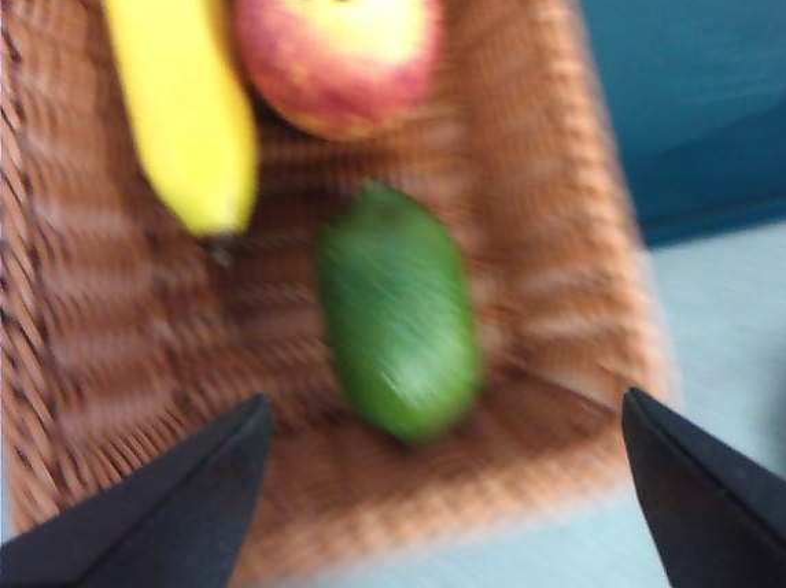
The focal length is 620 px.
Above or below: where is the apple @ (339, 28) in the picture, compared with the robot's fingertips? Above
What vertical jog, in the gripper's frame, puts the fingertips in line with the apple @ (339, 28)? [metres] Up: 0.071 m
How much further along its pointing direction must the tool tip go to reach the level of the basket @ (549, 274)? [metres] 0.117 m
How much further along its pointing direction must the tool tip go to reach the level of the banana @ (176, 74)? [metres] 0.109 m
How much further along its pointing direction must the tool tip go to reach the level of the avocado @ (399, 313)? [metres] 0.075 m
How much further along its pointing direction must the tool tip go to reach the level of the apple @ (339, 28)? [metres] 0.106 m
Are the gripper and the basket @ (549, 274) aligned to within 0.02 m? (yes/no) No
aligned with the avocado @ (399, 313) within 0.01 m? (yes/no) No
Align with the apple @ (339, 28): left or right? Left
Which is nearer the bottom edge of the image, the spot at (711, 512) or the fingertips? The spot at (711, 512)
